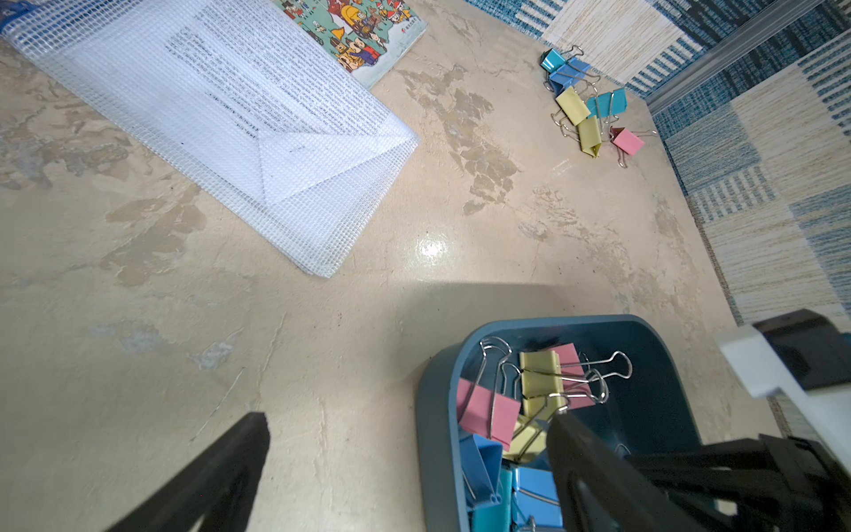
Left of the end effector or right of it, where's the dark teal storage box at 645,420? right
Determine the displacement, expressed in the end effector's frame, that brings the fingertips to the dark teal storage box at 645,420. Right: 22.0 cm, down: 16.7 cm and forward: 12.4 cm.
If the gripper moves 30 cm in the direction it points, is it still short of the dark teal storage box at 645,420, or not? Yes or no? No.
